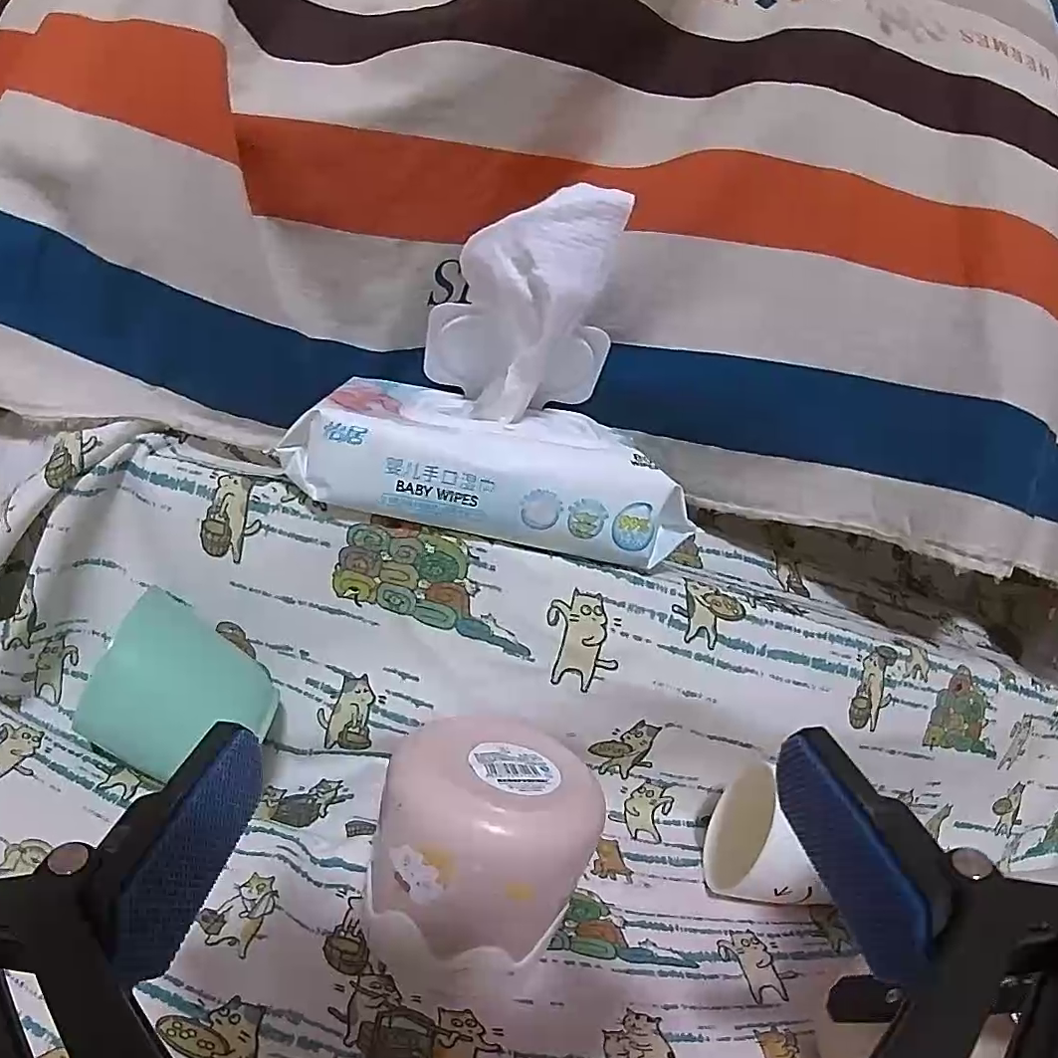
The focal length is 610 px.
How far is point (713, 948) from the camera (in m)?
0.243
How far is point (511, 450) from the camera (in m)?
0.299
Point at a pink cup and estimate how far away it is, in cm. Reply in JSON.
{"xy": [494, 818], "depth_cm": 18.5}
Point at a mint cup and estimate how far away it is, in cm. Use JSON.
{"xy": [167, 679], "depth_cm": 24.9}
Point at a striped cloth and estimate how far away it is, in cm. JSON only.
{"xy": [914, 288], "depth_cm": 31.8}
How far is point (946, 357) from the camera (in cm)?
31.8
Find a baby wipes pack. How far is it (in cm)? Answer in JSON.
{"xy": [554, 482], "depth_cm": 30.0}
